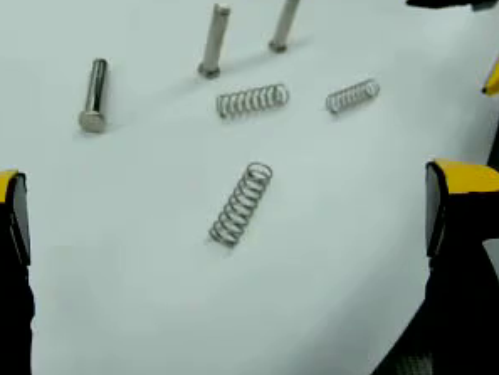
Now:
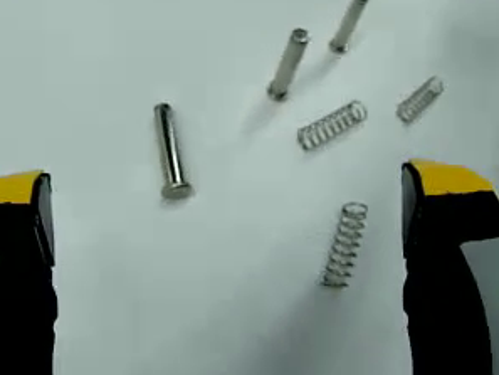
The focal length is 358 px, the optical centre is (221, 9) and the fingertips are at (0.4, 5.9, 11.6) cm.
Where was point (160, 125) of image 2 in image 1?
[94, 73]
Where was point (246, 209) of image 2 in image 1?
[153, 153]
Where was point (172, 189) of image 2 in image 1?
[87, 116]
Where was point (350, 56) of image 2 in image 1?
[289, 56]
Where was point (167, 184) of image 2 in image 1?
[83, 112]
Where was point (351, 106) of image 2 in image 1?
[275, 87]
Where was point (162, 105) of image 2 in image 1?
[99, 60]
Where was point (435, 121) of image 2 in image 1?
[366, 119]
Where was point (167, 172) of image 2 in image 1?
[87, 106]
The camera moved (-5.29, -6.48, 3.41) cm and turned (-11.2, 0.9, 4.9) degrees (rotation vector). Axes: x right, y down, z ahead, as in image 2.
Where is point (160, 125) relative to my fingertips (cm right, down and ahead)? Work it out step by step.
Match in image 1: (94, 73)
Lens distortion: small
Corrected for the turn = (94, 73) rotated by (11.2, -0.9, -4.9) degrees = (93, 13)
Disparity in y = 13 - 125 = -112 px
Pixels from centre = 13 - 9 = 4 px
Depth = (focal length * move down - pixels from centre * move ahead) / disparity = (358 * (-6.48) - 4 * 3.41) / (-112) = (-2319.84 - 13.64) / (-112) = -2333.48 / (-112) = 20.8 cm
Right of the camera ≈ -3.7 cm
Down from the camera ≈ 7.1 cm
Offset = (right, down, depth) - fingertips = (-3.7, 7.1, 20.8) - (0.4, 5.9, 11.6) = (-4.1, 1.2, 9.2) cm
If I closed now, would that point be between the fingertips? no
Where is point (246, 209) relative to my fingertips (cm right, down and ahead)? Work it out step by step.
Match in image 1: (153, 153)
Lens distortion: too large to triangulate
Estimated depth ≈ 18.1 cm
Right of the camera ≈ 1.4 cm
Down from the camera ≈ 11.4 cm
Offset = (right, down, depth) - fingertips = (1.4, 11.4, 18.1) - (0.4, 5.9, 11.6) = (1.0, 5.5, 6.5) cm
If I closed now, would that point be between the fingertips? no
